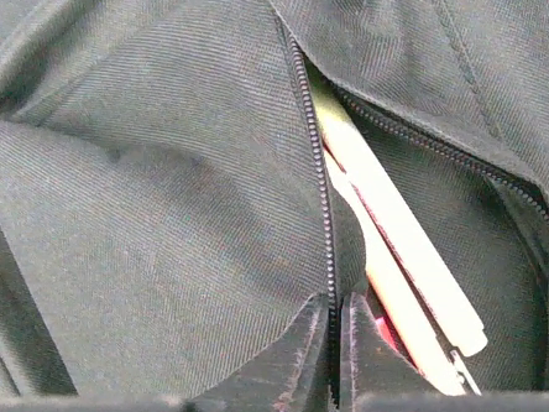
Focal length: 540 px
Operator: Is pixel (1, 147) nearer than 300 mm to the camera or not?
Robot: Yes.
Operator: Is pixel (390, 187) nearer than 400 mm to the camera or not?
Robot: Yes.
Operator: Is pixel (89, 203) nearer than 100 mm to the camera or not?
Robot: No.
